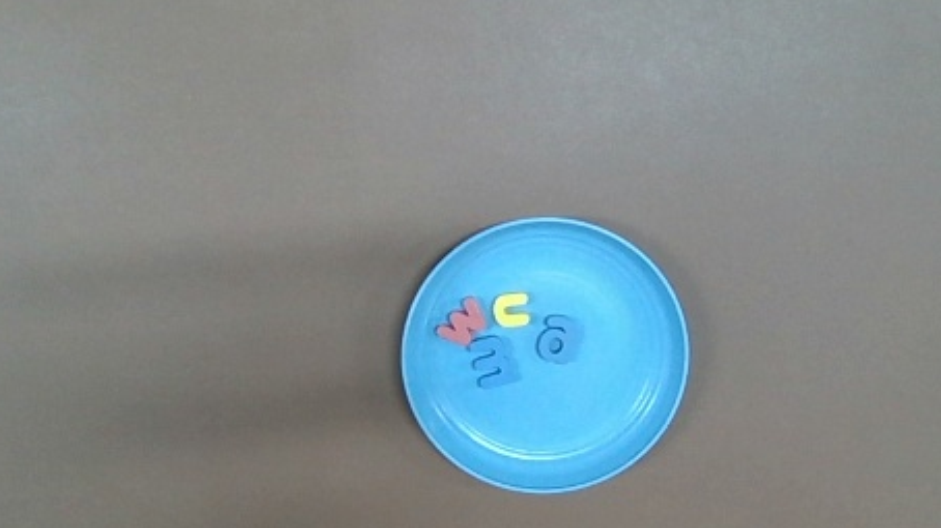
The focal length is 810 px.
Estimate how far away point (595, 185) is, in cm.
54.5
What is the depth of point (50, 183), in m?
0.556
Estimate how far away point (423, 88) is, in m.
0.533
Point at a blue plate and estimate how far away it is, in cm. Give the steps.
Location: (544, 330)
Endpoints: (403, 355), (689, 355)
Size in pixels = 689 - 403 = 286 px
True size ~ 19.7 cm
Depth = focal length * true size / size in pixels = 810 * 19.7 / 286 = 55.8 cm
